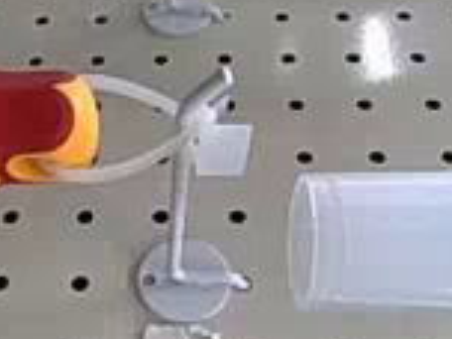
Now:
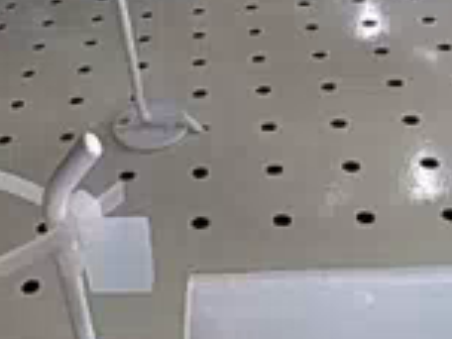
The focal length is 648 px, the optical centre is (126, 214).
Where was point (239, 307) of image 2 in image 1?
[341, 196]
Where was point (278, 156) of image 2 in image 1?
[290, 45]
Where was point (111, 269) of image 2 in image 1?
[215, 159]
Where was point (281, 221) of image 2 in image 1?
[295, 106]
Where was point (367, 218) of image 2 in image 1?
[365, 105]
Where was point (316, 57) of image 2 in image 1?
out of view
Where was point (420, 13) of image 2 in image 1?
out of view
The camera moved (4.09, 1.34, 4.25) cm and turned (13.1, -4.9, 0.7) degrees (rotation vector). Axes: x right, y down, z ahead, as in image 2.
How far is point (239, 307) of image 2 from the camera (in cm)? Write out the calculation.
In image 1: (341, 196)
Lens distortion: small
Corrected for the turn = (341, 196) rotated by (-13.1, 4.9, -0.7) degrees = (410, 345)
Shift in x = 410 - 239 = 171 px
Pixels from centre = 410 - 126 = 284 px
Depth = (focal length · move right - pixels from centre · move ahead) / shift = (648 · 4.09 - 284 · 4.25) / 171 = (2650.32 - 1207) / 171 = 1443.32 / 171 = 8.4 cm
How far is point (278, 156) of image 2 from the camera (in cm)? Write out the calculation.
In image 1: (290, 45)
Lens distortion: small
Corrected for the turn = (290, 45) rotated by (-13.1, 4.9, -0.7) degrees = (343, 192)
Shift in x = 343 - 278 = 65 px
Pixels from centre = 343 - 126 = 217 px
Depth = (focal length · move right - pixels from centre · move ahead) / shift = (648 · 4.09 - 217 · 4.25) / 65 = (2650.32 - 922.25) / 65 = 1728.07 / 65 = 26.6 cm
